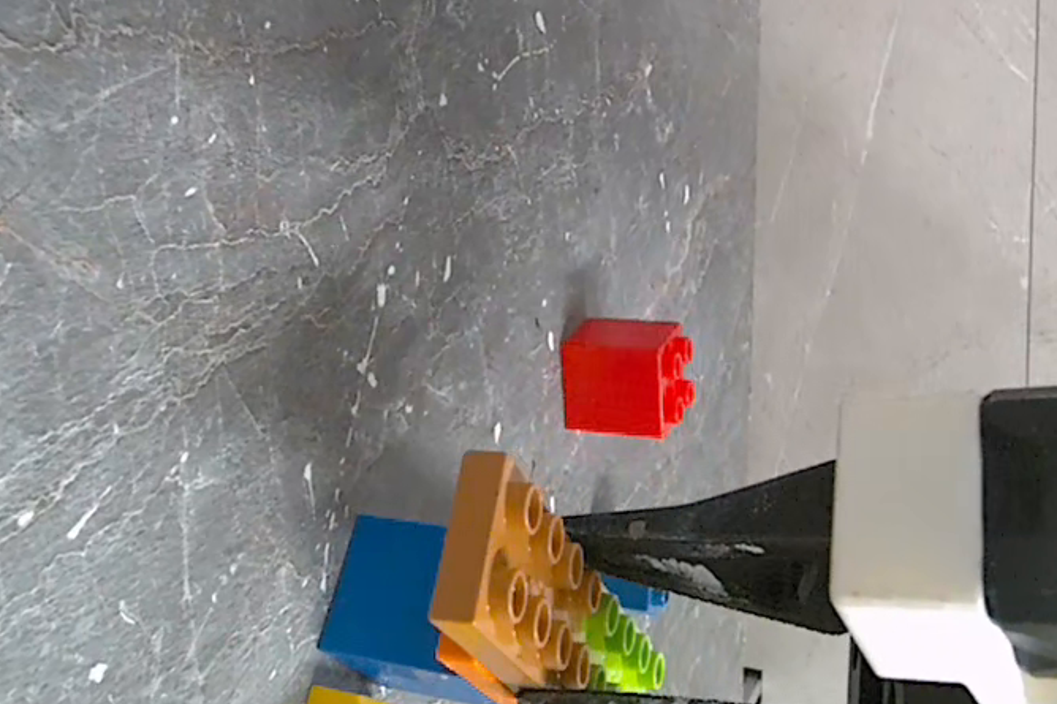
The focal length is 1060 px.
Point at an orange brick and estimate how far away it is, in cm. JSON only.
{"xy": [516, 589], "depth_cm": 21.9}
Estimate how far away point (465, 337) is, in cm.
31.5
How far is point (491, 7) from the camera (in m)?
0.32
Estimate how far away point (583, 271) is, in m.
0.41
